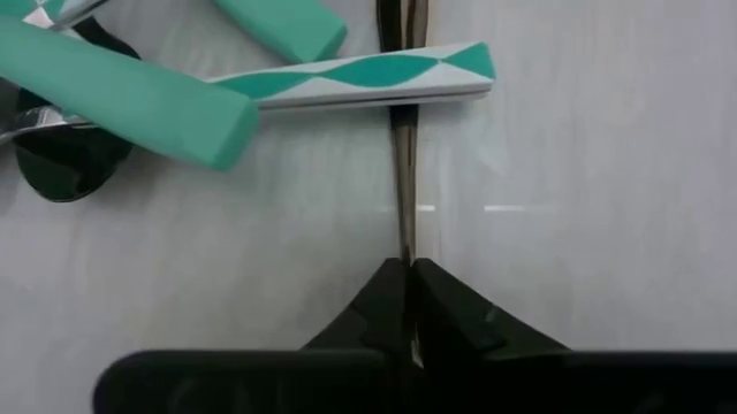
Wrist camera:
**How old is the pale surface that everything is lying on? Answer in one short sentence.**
I can't tell how old the surface is from the photo.

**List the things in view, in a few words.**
Teal-handled utensils, dark metallic utensil, black gripper, pale surface

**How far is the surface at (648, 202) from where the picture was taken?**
The surface at (648, 202) appears at a camera distance of 10.7 cm.

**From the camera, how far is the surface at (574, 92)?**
Measured from the camera, the surface at (574, 92) is 11.0 cm away.

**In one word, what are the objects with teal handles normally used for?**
Eating

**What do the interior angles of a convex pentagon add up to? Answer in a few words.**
540 degrees

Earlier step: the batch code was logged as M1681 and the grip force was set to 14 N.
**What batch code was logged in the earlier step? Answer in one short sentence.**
The batch code logged was M1681.

